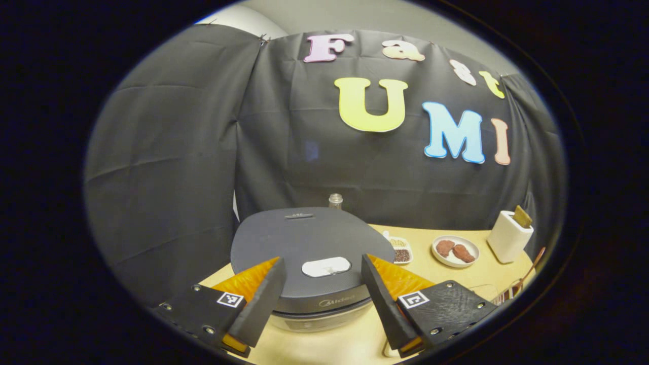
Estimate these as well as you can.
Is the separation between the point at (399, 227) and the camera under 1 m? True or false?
True
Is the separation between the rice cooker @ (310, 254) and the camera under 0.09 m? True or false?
False
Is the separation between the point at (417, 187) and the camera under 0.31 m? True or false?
False
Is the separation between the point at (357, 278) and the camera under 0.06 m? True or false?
False
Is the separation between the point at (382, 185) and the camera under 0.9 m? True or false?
True
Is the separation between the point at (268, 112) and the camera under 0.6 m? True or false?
False
